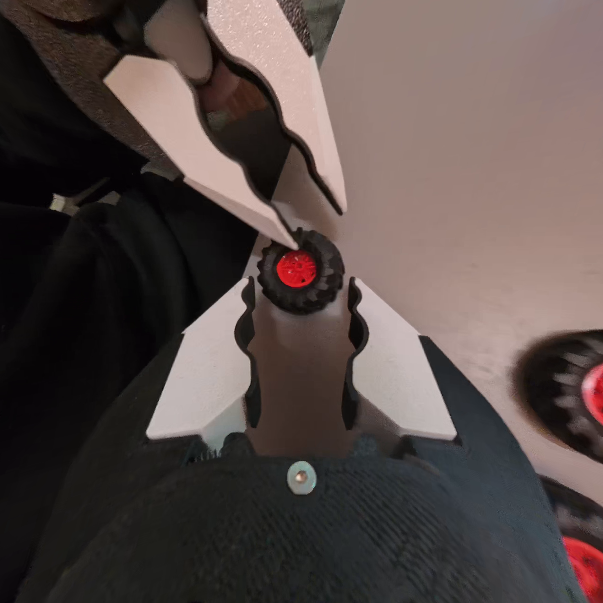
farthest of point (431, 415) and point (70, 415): point (70, 415)
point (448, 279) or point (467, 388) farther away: point (448, 279)
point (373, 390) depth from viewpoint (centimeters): 7.1
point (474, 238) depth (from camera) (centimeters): 14.8
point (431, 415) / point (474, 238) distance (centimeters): 12.6
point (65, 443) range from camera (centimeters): 17.1
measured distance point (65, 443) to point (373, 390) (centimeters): 21.7
